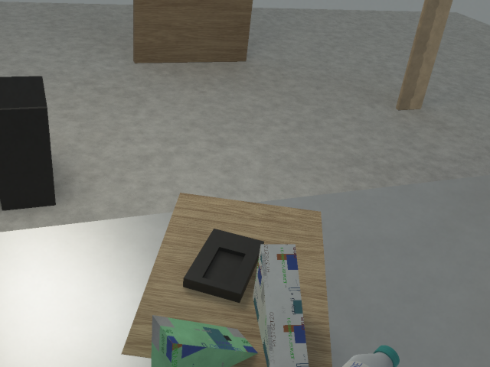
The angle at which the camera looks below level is 30 deg.
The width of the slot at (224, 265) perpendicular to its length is 4.3 cm.
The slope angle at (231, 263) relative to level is 0 deg.
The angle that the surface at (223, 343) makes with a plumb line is 56 deg.
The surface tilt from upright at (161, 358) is 0 deg.
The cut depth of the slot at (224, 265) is 0.7 cm.
